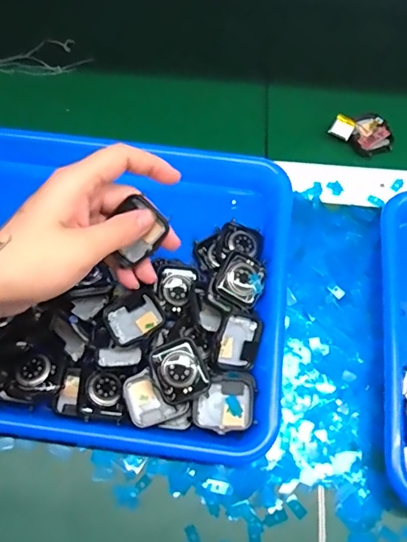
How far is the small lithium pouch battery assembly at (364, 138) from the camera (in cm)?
46.1
